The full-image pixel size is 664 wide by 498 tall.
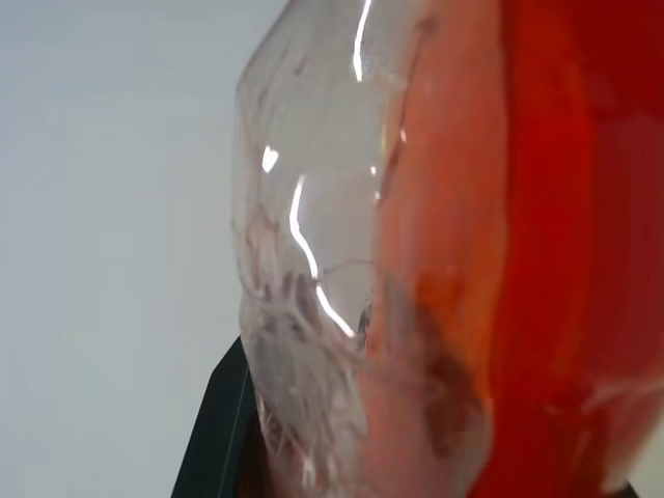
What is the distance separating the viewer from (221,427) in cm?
6.4

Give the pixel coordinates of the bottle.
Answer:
(332, 260)

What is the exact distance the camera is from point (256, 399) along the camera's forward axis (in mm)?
70
